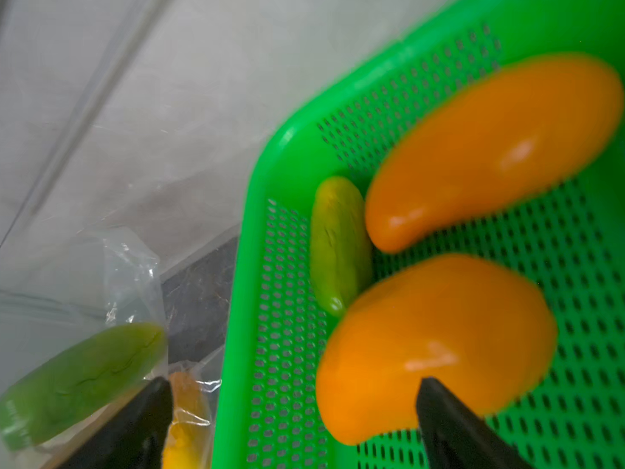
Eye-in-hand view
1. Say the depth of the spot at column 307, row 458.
8 inches.
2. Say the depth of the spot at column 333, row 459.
8 inches.
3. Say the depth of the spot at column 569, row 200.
7 inches.
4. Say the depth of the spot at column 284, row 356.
8 inches.
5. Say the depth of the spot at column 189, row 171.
13 inches.
